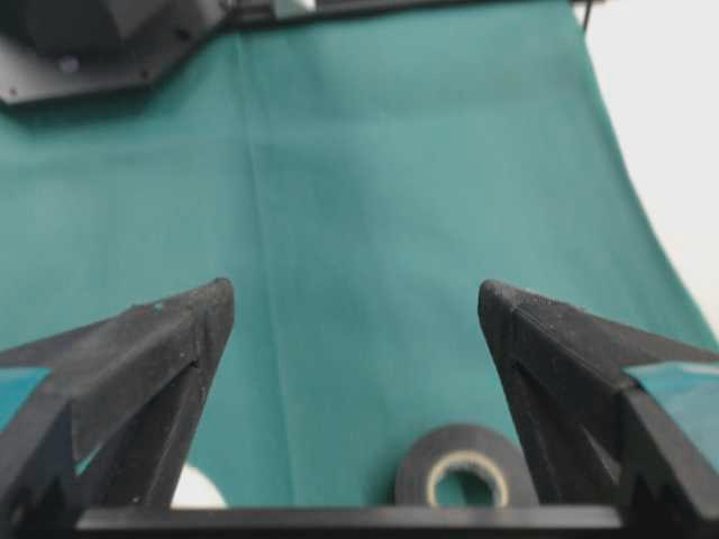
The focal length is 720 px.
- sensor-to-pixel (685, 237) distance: 0.42 m
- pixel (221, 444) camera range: 0.36 m
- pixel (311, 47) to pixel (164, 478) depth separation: 0.37 m
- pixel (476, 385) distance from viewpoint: 0.37 m
